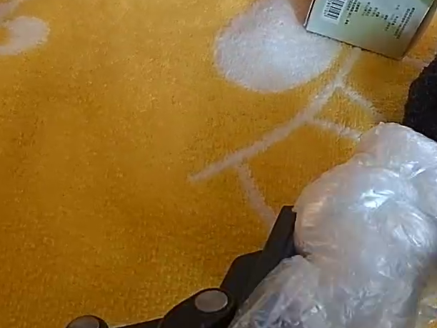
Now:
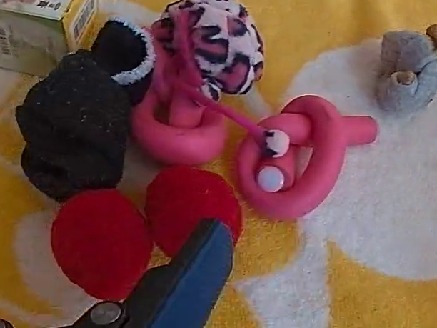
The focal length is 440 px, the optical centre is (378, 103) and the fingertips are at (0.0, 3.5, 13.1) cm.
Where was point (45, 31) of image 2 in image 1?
[410, 0]
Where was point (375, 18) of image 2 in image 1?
out of view
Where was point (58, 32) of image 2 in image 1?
[427, 5]
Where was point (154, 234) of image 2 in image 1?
out of view
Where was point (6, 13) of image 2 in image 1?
out of view
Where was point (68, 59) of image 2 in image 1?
out of view
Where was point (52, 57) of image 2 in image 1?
[398, 31]
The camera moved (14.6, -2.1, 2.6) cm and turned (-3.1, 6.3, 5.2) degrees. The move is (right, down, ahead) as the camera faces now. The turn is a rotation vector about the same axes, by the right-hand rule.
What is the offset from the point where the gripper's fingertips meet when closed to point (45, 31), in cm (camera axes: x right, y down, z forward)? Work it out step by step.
Same point in image 1: (410, 0)
Lens distortion: too large to triangulate
Estimated depth: about 16.0 cm
Right of the camera: about -15.6 cm
Down from the camera: about -3.4 cm
Offset = (right, down, depth) - fingertips = (-15.6, -3.4, 16.0) - (0.0, 3.5, 13.1) = (-15.6, -6.9, 2.9) cm
Would closing now pinch that exact spot? no
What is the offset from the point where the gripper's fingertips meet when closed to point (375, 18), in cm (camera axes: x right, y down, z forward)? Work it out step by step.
Same point in image 1: out of view, so can't triangulate
Estimated depth: about 31.0 cm
Right of the camera = (x - centre x) * depth / focal length = (375 - 378) * 31.0 / 440 = -0.2 cm
Down from the camera = (y - centre y) * depth / focal length = (18 - 103) * 31.0 / 440 = -6.0 cm
Offset = (right, down, depth) - fingertips = (-0.2, -6.0, 31.0) - (0.0, 3.5, 13.1) = (-0.2, -9.5, 17.9) cm
Would closing now pinch that exact spot? no
